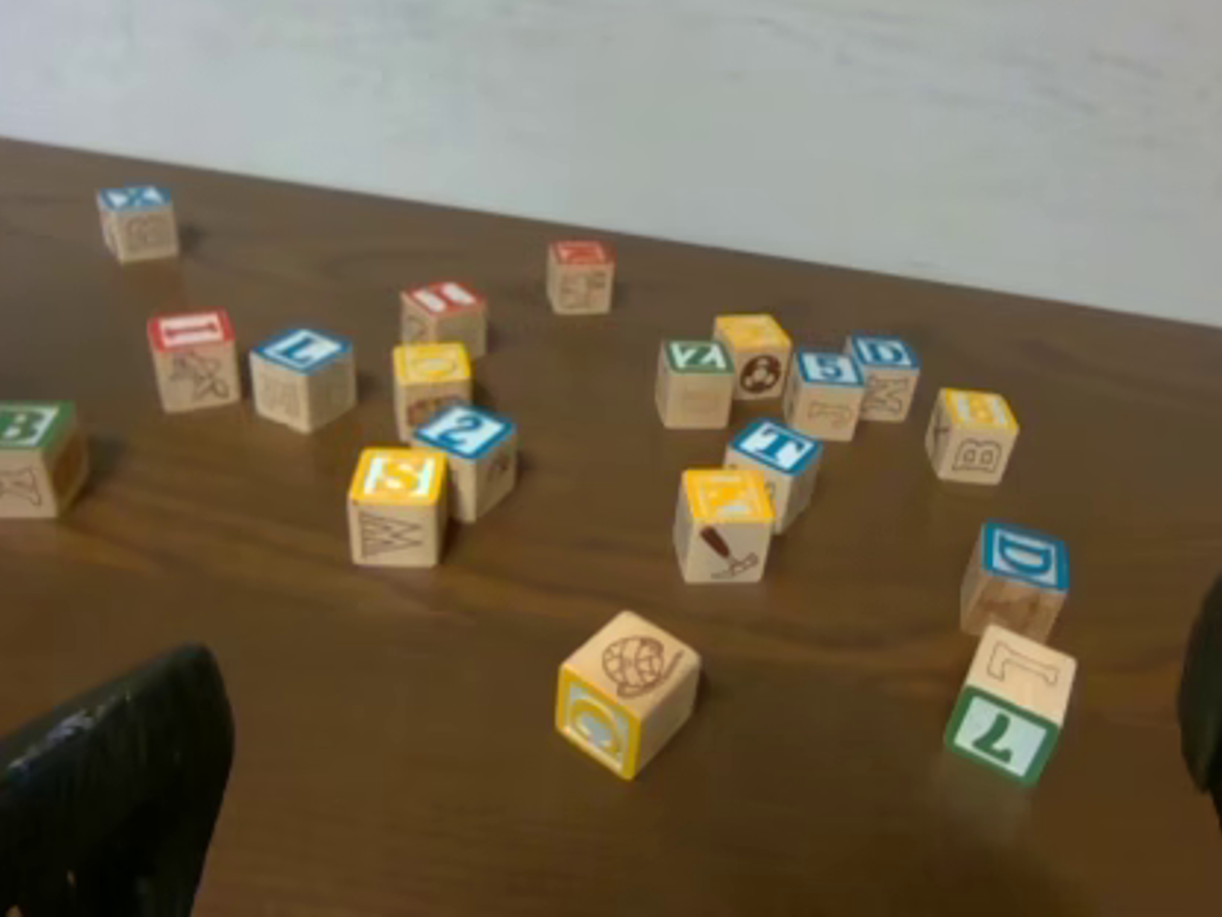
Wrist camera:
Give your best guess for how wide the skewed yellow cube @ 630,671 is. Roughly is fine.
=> 4 centimetres.
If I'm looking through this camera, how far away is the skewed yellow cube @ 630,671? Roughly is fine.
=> 27 centimetres.
